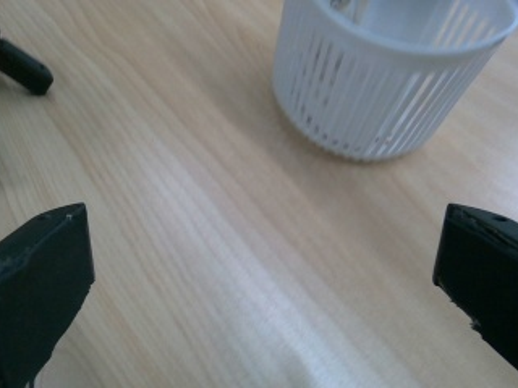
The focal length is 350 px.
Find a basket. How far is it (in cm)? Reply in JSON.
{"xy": [389, 76], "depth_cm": 16.8}
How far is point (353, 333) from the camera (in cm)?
17.6
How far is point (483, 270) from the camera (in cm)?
7.4
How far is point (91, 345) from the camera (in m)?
0.170
